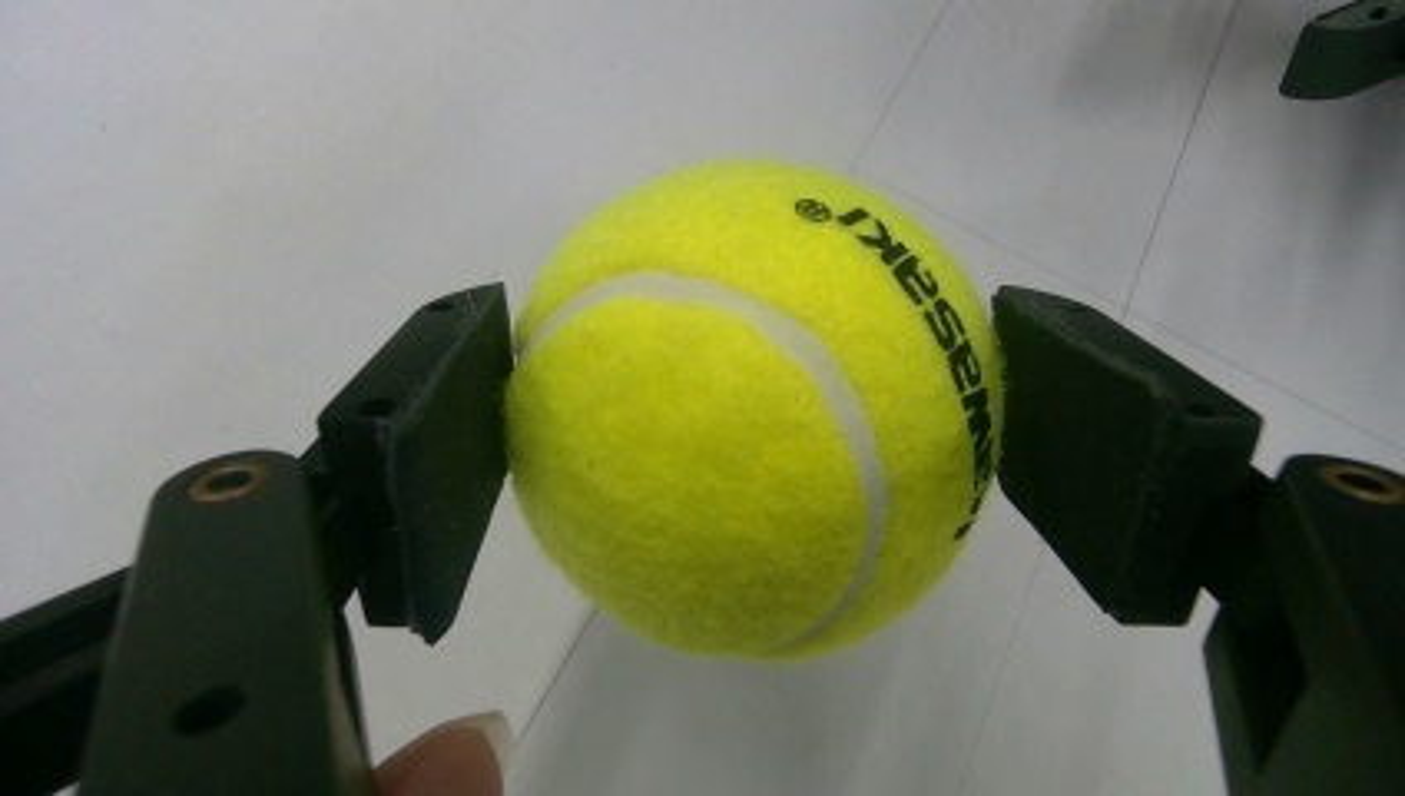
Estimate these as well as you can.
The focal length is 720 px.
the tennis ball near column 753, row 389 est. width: 2.6 inches
